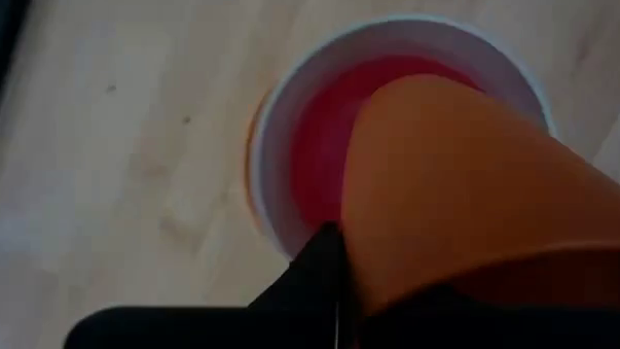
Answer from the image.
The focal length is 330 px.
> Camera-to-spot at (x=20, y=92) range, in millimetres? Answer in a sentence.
The spot at (x=20, y=92) has a depth from the camera of 284mm.
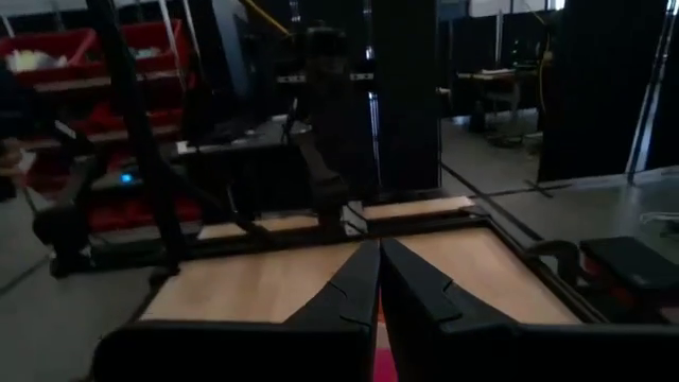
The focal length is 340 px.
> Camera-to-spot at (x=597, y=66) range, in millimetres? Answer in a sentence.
The spot at (x=597, y=66) has a depth from the camera of 2673mm.
